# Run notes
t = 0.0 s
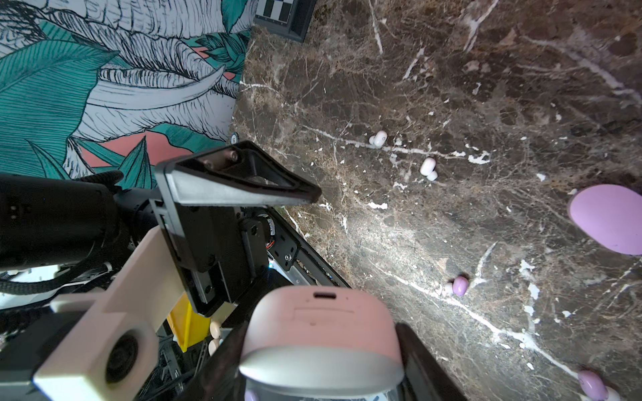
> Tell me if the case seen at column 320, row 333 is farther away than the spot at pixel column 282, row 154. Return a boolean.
False
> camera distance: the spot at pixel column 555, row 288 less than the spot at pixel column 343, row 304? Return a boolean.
False
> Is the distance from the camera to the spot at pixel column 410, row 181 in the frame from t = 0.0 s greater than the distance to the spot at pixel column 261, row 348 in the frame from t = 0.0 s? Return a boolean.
True
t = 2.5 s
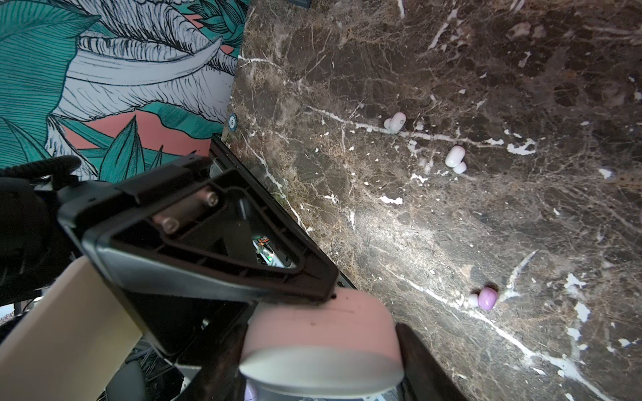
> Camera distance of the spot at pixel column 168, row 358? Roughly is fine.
117mm
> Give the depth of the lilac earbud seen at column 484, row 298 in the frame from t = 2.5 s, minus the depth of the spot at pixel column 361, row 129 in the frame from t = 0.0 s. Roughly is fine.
-129mm
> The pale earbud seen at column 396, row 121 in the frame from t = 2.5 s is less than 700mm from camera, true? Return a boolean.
True
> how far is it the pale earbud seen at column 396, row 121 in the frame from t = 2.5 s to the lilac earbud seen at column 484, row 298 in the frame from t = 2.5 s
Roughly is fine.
206mm
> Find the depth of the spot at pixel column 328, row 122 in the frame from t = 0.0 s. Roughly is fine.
401mm
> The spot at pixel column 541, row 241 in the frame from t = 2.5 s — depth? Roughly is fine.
210mm
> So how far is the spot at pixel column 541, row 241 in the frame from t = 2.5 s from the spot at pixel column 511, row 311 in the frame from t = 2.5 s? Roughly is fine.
72mm
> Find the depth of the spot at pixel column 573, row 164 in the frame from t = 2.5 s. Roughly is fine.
193mm
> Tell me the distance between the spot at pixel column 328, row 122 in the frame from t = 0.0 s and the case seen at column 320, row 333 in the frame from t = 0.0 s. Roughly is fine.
375mm
